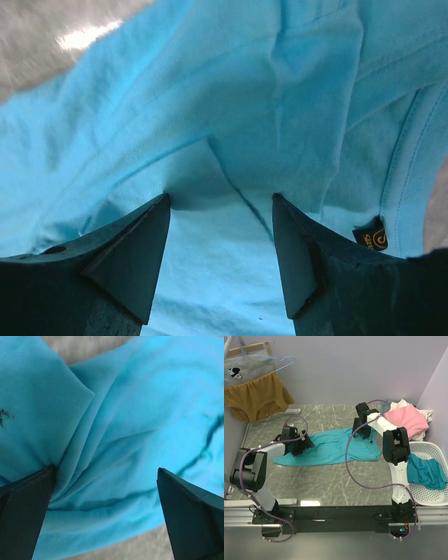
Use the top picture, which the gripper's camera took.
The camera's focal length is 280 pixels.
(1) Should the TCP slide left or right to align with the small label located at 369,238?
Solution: Right
